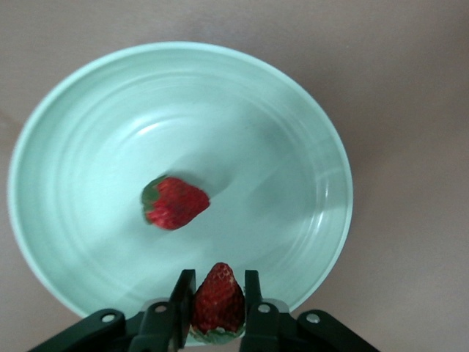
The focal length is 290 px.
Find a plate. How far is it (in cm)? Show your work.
Position in the image: (308, 125)
Edges: (8, 185), (351, 171)
Apparent size = √((351 - 8)² + (185 - 171)²) = 343 px
Actual size ≈ 19.0 cm
Distance from the camera = focal length · actual size / apparent size = 290 · 19.0 / 343 = 16.1 cm
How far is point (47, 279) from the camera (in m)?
0.17
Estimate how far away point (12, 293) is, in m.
0.20
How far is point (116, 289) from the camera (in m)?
0.20
